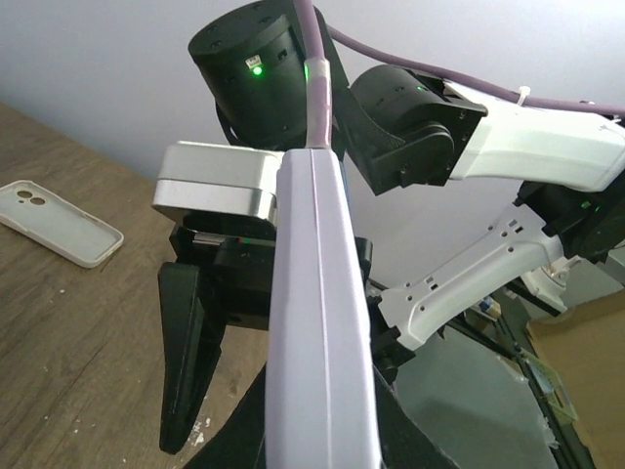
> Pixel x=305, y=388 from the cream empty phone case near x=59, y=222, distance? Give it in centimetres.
53.7
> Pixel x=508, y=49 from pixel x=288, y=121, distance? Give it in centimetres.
51.5
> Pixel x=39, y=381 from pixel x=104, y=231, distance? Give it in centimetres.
22.2
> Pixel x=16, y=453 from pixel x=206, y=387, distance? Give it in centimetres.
23.3
